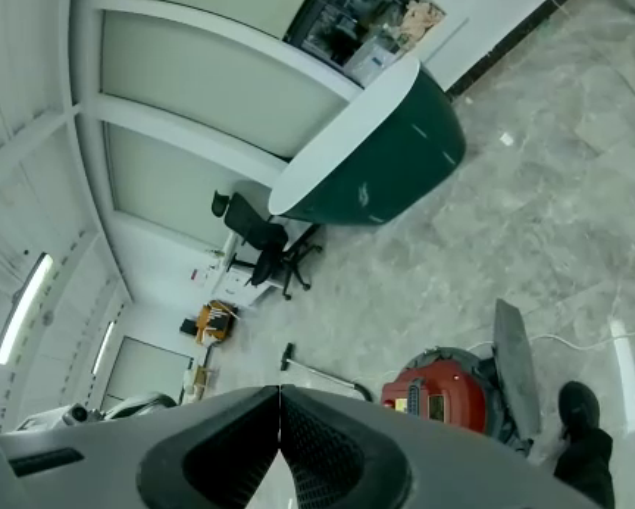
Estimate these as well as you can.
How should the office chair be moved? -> Roll it gently on its base.
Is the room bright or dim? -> Bright
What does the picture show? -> A tilted view of a bright room with a grey tiled floor, a dark green counter with a white top, a black office chair, a red vacuum cleaner and a person's leg, with a gripper at the bottom edge.
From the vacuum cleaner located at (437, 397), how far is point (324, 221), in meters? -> Around 1.2 metres.
